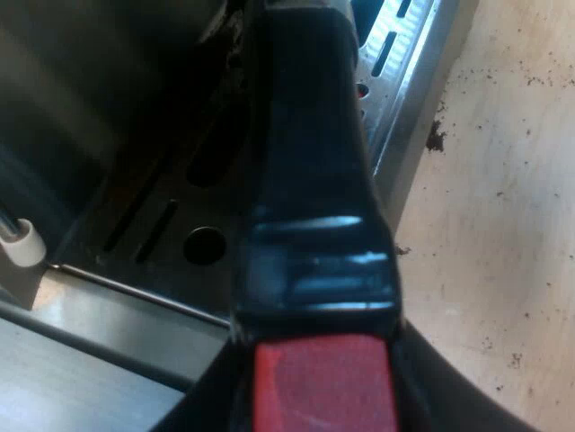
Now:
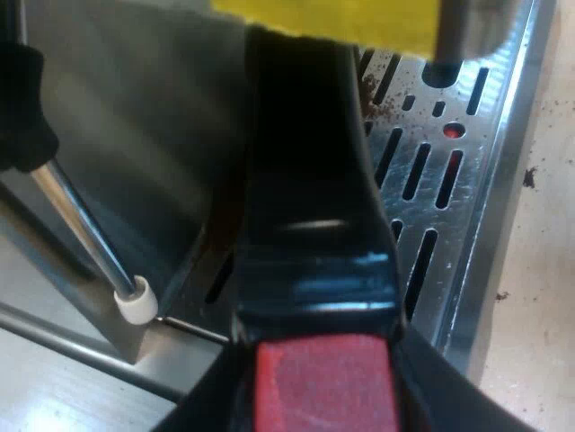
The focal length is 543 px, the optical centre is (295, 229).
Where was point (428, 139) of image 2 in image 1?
hidden
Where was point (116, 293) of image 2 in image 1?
[1, 234]
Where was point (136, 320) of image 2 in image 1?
[21, 262]
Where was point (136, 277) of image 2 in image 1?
[19, 219]
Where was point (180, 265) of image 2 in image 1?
[79, 214]
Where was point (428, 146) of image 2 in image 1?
hidden
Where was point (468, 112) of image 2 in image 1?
[373, 74]
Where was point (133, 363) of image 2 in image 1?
[28, 308]
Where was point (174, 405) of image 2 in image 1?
on the gripper
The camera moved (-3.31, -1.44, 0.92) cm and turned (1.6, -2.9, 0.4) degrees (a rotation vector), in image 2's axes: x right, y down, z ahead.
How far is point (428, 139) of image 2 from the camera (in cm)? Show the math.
Same point in image 1: hidden, so can't triangulate
Estimated depth ≈ 27.1 cm
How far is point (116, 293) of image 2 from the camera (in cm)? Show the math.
Same point in image 1: (1, 234)
Lens distortion: small
With the camera's turn undone = (1, 234) rotated by (-1.6, 2.9, -0.4) degrees = (36, 251)
Shift in x = 36 − 116 = -80 px
Pixels from centre = 36 − 295 = -259 px
Depth = (focal length × move right − pixels from centre × move ahead) ÷ shift = (543 × (-3.31) − (-259) × 0.92) ÷ (-80) = (-1797.33 − (-238.28)) ÷ (-80) = -1559.05 ÷ (-80) = 19.5 cm
